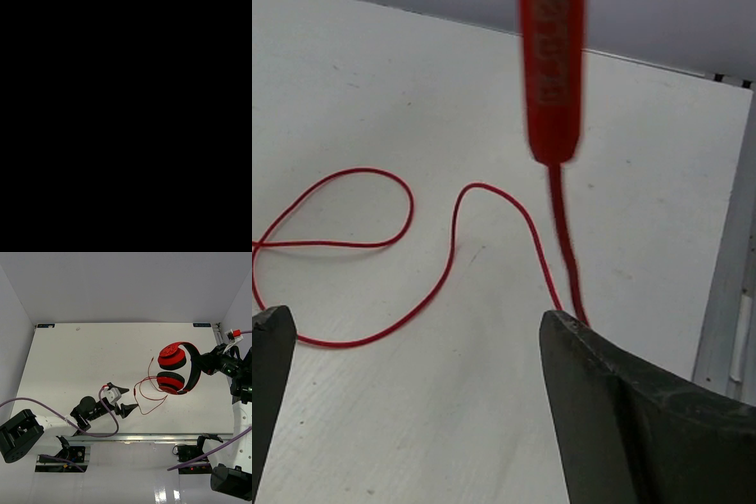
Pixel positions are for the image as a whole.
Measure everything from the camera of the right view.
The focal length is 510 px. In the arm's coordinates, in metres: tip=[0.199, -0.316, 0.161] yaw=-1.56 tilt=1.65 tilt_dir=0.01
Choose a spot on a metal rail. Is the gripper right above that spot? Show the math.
Metal rail: at (750, 297)
Spot straight below the gripper: (419, 498)
Gap right in the image ≈ 0.231 m
Gap up in the image ≈ 0.139 m
Image right, in the arm's axes = (cos(yaw), sin(yaw)) = (cos(-1.56), sin(-1.56)) = (0.011, -1.000)
Image up, in the arm's axes = (-sin(yaw), cos(yaw)) = (1.000, 0.011)
Move = gap right × image right + gap up × image up = 0.231 × (0.011, -1.000) + 0.139 × (1.000, 0.011) = (0.142, -0.229) m
Goal = tip + move = (0.199, -0.316) + (0.142, -0.229) = (0.341, -0.545) m
Length of the move = √(0.142² + (-0.229)²) = 0.269 m
Lined up (within 0.02 m)? 0.269 ≥ 0.02, so no
